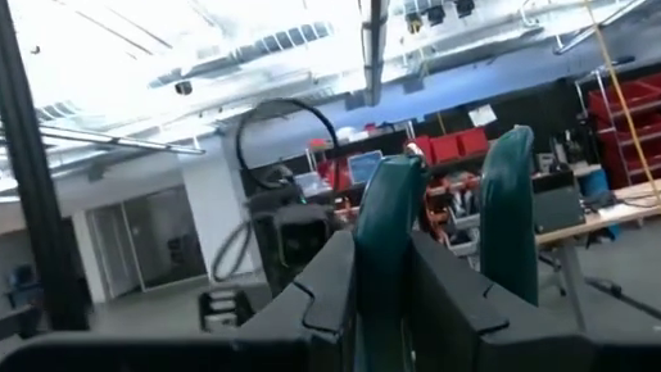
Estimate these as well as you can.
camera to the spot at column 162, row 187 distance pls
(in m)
5.27m.
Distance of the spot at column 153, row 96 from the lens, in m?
4.59m.
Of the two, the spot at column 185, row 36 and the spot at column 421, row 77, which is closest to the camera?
The spot at column 185, row 36.
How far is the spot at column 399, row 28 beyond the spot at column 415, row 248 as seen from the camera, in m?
4.41m.
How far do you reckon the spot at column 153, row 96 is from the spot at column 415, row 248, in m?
5.01m.
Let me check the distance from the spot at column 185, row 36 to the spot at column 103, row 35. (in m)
0.67m.
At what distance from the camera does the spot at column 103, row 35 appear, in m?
3.50m.
